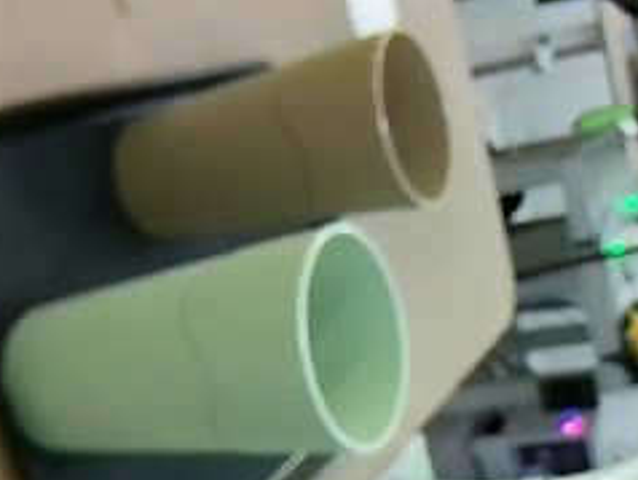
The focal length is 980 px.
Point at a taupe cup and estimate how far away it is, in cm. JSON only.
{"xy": [331, 135], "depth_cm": 41.5}
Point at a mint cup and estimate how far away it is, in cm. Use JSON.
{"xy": [258, 349], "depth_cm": 33.2}
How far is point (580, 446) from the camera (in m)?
3.117
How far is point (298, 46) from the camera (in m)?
0.673
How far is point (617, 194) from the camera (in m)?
2.631
